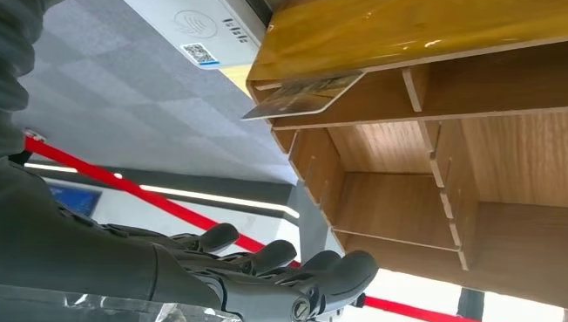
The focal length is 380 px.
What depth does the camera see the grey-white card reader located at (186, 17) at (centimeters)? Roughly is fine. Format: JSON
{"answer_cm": 26}
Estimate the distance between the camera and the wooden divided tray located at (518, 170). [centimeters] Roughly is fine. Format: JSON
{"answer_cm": 24}
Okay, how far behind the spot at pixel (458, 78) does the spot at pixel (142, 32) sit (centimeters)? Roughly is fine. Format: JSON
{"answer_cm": 164}
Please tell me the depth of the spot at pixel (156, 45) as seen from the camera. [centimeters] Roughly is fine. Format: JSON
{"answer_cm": 190}
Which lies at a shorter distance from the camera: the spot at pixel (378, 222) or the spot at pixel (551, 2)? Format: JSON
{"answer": "spot at pixel (551, 2)"}
